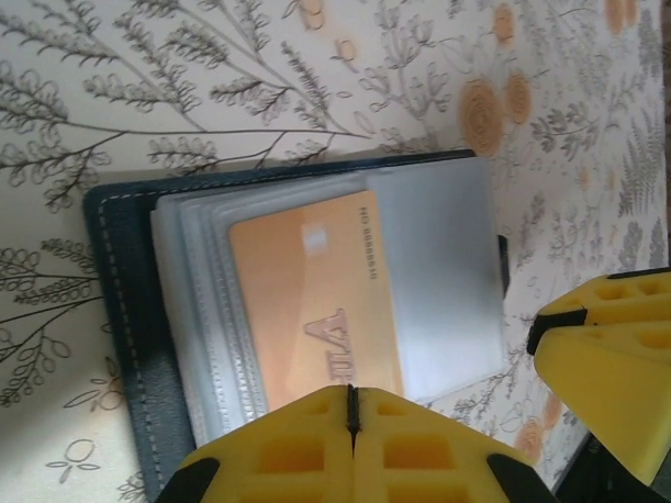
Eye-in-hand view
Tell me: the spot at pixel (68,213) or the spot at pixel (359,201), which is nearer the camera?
the spot at pixel (68,213)
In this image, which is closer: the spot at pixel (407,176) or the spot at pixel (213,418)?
the spot at pixel (213,418)
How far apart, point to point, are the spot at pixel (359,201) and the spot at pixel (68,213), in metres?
~0.082 metres
